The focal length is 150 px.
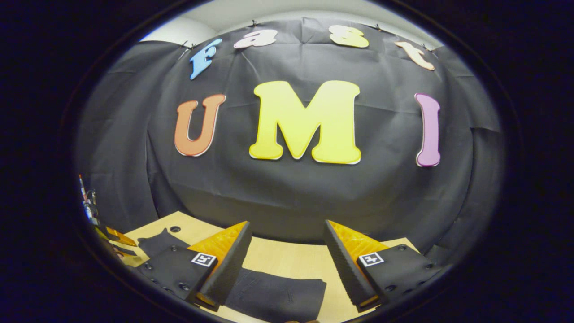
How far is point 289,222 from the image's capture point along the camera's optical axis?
1.702ft

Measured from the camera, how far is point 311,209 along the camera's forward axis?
1.598 ft

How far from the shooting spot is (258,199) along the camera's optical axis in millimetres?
519

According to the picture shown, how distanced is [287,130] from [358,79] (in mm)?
368

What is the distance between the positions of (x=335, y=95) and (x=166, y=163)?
36.38 inches

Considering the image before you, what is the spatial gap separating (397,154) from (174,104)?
45.39 inches

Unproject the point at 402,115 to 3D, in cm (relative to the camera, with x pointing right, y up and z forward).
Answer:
(41.1, 20.0, 36.9)

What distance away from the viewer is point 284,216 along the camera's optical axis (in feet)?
1.688

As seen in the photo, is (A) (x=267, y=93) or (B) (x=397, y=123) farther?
(A) (x=267, y=93)

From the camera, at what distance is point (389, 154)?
1.308 feet

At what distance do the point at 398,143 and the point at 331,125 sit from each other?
25.4cm

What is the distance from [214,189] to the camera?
55.8 centimetres

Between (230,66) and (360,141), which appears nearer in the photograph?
(360,141)

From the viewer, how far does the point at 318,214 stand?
48.7cm

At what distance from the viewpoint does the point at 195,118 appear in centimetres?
58.0

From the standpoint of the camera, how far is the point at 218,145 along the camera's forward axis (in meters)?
0.545

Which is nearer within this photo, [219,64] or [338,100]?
[338,100]

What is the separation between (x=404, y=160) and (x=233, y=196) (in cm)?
66.6

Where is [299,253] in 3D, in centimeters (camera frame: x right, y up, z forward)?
(4.6, -39.6, 46.5)

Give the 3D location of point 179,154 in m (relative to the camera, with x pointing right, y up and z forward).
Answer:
(-0.581, 0.060, 0.607)

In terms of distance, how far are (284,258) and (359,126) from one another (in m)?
0.594
